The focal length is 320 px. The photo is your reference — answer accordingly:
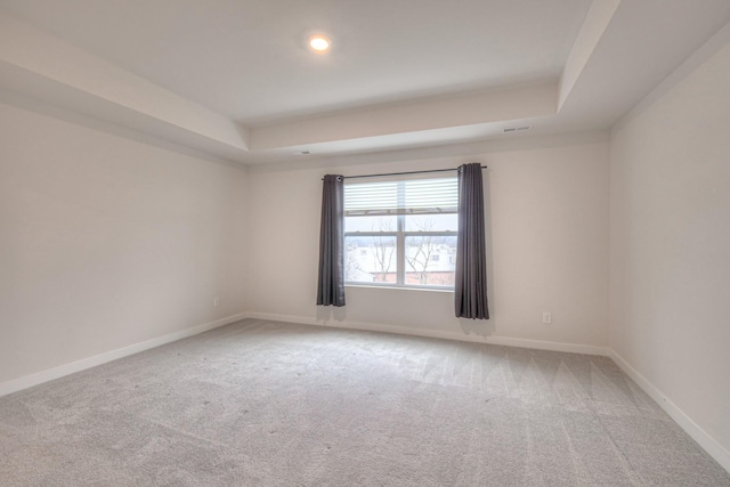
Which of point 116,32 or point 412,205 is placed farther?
point 412,205

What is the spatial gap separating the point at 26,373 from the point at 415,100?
13.8ft

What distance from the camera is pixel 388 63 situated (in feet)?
8.43

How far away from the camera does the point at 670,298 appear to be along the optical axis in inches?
88.7

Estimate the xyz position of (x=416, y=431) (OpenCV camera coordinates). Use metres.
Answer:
(0.33, 1.20, 2.02)

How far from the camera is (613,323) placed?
322 centimetres

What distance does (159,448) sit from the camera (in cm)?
184

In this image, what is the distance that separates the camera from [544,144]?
3486 millimetres

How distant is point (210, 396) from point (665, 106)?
4050 mm

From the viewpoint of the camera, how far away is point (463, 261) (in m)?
3.68

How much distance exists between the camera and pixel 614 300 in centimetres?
319

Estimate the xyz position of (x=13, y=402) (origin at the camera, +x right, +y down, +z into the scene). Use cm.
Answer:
(-260, 117, 233)

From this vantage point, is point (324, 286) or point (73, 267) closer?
point (73, 267)

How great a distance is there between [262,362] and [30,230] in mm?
2235

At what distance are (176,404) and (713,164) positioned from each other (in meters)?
3.85

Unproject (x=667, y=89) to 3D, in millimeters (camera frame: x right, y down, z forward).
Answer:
(2168, -1103, 2256)

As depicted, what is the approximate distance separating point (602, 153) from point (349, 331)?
3.56 metres

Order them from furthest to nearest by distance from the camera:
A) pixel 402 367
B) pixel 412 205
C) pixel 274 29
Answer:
pixel 412 205, pixel 402 367, pixel 274 29

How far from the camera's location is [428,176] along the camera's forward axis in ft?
13.0

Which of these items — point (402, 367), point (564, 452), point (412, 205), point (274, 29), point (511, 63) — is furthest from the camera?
point (412, 205)

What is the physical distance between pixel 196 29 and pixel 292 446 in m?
2.80

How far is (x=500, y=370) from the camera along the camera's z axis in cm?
296

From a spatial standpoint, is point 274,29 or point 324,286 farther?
point 324,286
